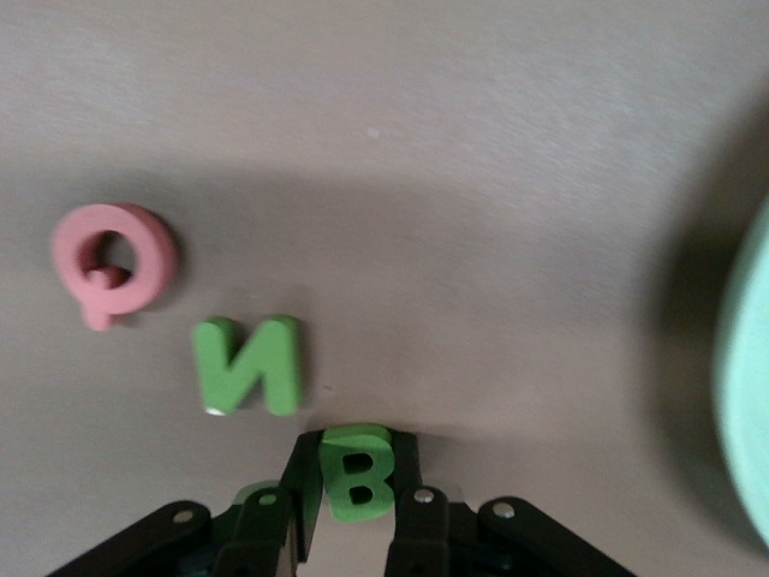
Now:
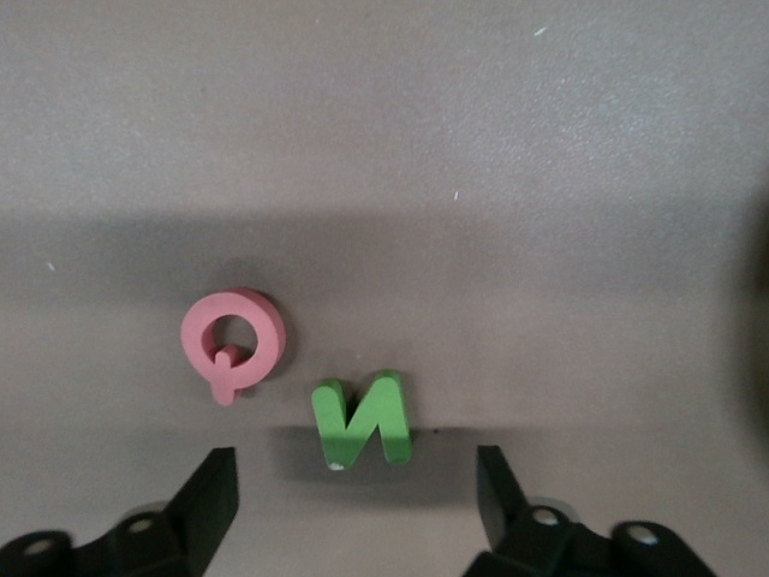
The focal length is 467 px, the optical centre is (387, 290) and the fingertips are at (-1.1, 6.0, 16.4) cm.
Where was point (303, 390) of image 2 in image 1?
[189, 325]
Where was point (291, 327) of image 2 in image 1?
[183, 256]
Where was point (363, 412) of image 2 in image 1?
[246, 355]
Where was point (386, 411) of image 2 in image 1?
[272, 357]
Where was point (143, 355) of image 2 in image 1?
[10, 264]
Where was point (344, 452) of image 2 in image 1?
[222, 395]
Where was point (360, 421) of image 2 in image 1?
[242, 364]
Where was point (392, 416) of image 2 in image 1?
[278, 363]
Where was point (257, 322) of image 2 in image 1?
[141, 244]
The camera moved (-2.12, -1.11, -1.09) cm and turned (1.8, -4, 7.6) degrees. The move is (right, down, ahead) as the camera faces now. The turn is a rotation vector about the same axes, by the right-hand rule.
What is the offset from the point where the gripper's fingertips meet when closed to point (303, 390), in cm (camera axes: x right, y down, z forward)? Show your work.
Same point in image 1: (189, 325)
Lens distortion: small
Corrected for the turn = (189, 325) rotated by (-1.8, 4, -7.6) degrees = (233, 362)
Shift in x = 233 - 303 = -70 px
Pixels from centre = 233 - 387 = -154 px
Depth = (focal length * move right - pixels from centre * move ahead) / shift = (467 * (-2.12) - (-154) * (-1.09)) / (-70) = (-990.04 - 167.86) / (-70) = -1157.9 / (-70) = 16.5 cm
Right of the camera = (x - centre x) * depth / focal length = (303 - 387) * 16.5 / 467 = -3.0 cm
Down from the camera = (y - centre y) * depth / focal length = (390 - 290) * 16.5 / 467 = 3.5 cm
From the fingertips = (right, down, depth) - fingertips = (-3.0, 3.5, 16.5) - (-1.1, 6.0, 16.4) = (-1.9, -2.5, 0.1) cm
Between the fingers? no
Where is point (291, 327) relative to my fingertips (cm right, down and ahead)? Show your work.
Same point in image 1: (183, 256)
Lens distortion: small
Corrected for the turn = (183, 256) rotated by (-1.8, 4, -7.6) degrees = (219, 296)
Shift in x = 219 - 291 = -72 px
Pixels from centre = 219 - 387 = -168 px
Depth = (focal length * move right - pixels from centre * move ahead) / shift = (467 * (-2.12) - (-168) * (-1.09)) / (-72) = (-990.04 - 183.12) / (-72) = -1173.16 / (-72) = 16.3 cm
Right of the camera = (x - centre x) * depth / focal length = (291 - 387) * 16.3 / 467 = -3.4 cm
Down from the camera = (y - centre y) * depth / focal length = (327 - 290) * 16.3 / 467 = 1.3 cm
From the fingertips = (right, down, depth) - fingertips = (-3.4, 1.3, 16.3) - (-1.1, 6.0, 16.4) = (-2.3, -4.7, -0.1) cm
Between the fingers? no
